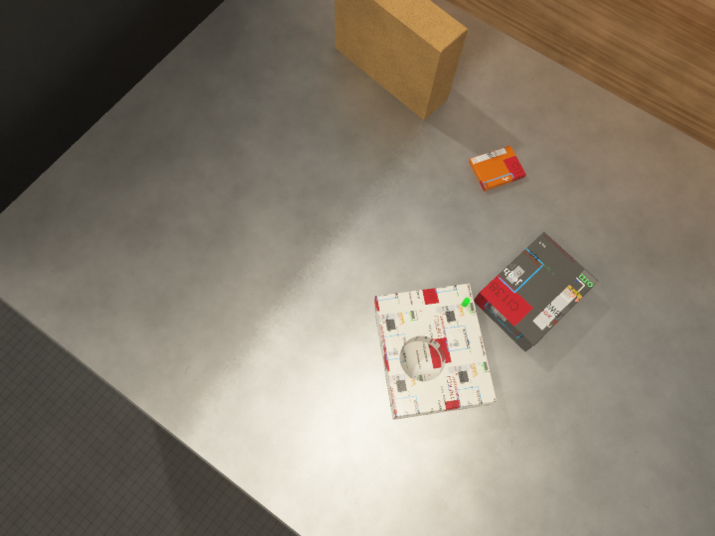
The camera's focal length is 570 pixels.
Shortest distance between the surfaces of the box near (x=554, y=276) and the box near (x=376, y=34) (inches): 8 in
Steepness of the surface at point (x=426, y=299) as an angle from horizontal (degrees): 0°
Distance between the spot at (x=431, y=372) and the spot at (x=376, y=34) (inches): 14 in
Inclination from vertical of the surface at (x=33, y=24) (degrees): 0°
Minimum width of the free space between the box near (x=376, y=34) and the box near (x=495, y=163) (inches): 3 in
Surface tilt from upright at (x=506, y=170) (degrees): 90°
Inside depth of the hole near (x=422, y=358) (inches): 1 in
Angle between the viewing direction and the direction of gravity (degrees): 20°
